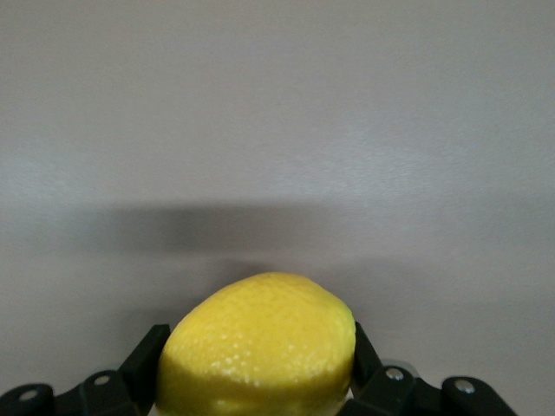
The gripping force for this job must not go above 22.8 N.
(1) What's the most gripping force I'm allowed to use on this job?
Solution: The gripping force limit is 22.8 N.
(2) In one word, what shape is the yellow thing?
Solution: Oval
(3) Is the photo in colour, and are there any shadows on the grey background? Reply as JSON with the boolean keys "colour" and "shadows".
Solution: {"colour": true, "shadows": true}
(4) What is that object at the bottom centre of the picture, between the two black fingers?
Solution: A yellow lemon
(5) Relative to the camera, is the spot at (x=156, y=275) nearer than the lemon located at (x=261, y=341)? Yes or no?
Solution: no
